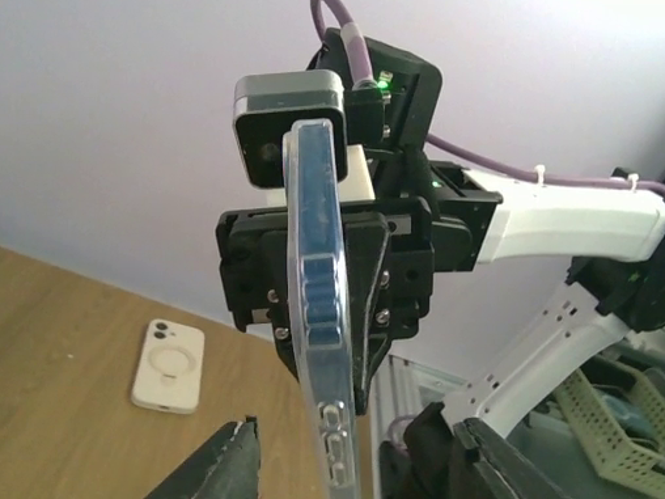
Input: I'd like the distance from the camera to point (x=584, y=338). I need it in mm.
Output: The z-distance from the camera to point (x=584, y=338) is 460 mm.
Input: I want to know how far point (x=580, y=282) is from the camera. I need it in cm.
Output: Seen from the camera, point (x=580, y=282) lies at a depth of 47.2 cm.
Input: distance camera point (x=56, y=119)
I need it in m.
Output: The z-distance from the camera to point (x=56, y=119) is 0.717 m.
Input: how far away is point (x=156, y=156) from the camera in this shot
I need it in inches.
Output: The range from the camera to point (x=156, y=156) is 29.0 in.
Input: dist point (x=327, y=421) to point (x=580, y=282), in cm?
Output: In the real scene, point (x=327, y=421) and point (x=580, y=282) are separated by 42.9 cm, point to point.
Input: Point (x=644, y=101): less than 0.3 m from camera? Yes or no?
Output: No.
